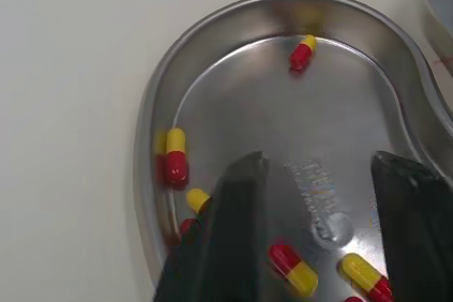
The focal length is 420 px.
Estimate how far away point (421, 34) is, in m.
0.202
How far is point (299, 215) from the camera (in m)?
0.152
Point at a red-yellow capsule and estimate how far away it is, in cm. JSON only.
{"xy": [299, 60], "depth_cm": 18.1}
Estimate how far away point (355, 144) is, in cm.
16.6
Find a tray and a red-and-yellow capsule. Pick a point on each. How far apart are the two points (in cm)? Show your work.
Tray: pixel (365, 97), depth ≈ 17.6 cm
Red-and-yellow capsule: pixel (291, 267), depth ≈ 13.8 cm
Difference across the image ≈ 6.6 cm
Depth difference = 17.6 - 13.8 = 3.8 cm
Straight-line distance = √(difference across the image² + depth difference²) = √(6.6² + 3.8²) = 7.6 cm
